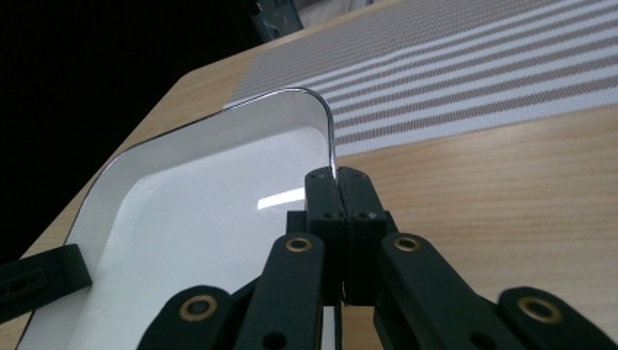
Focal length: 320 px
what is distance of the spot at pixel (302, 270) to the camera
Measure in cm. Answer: Looks like 6.2 cm.
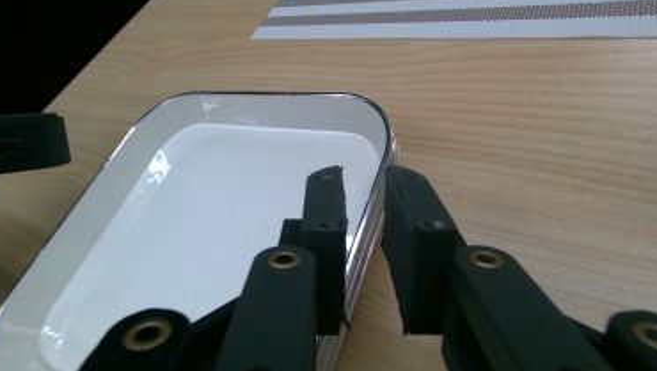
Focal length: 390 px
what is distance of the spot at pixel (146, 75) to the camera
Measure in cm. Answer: Looks like 30.9 cm.
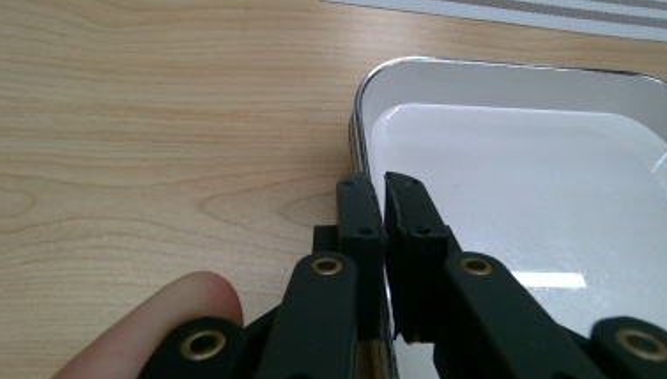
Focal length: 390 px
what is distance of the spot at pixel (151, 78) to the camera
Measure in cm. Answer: Looks like 16.5 cm.
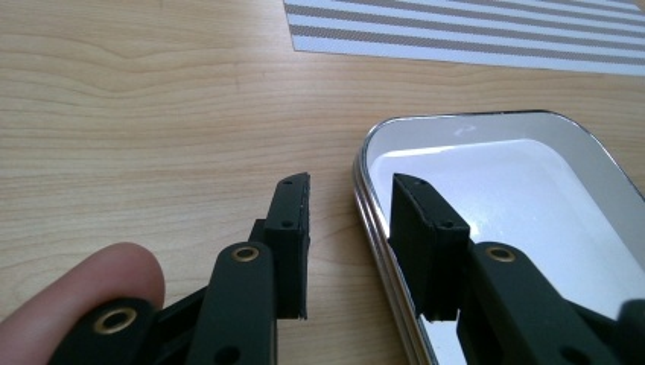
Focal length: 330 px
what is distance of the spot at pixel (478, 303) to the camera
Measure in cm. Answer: Looks like 6.7 cm.
